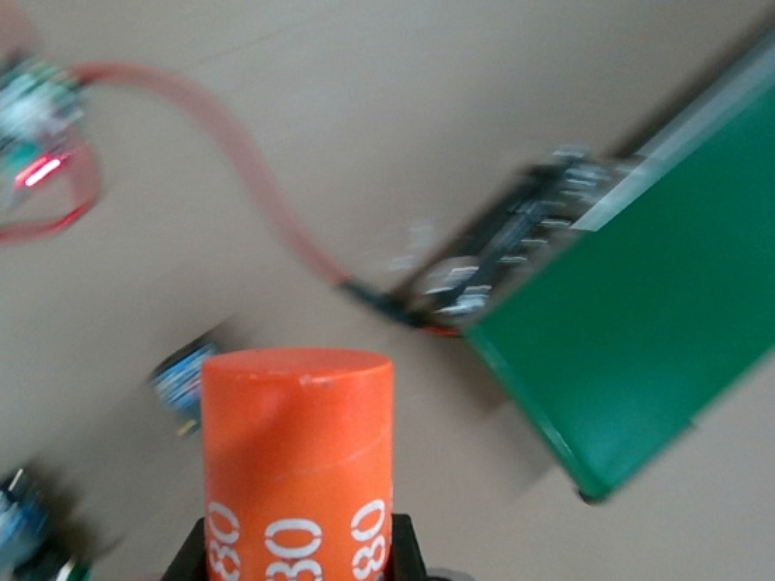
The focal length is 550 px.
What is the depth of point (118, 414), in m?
0.319
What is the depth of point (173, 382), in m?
0.294
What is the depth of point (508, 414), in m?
0.379
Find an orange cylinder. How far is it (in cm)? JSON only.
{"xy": [298, 420], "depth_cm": 10.9}
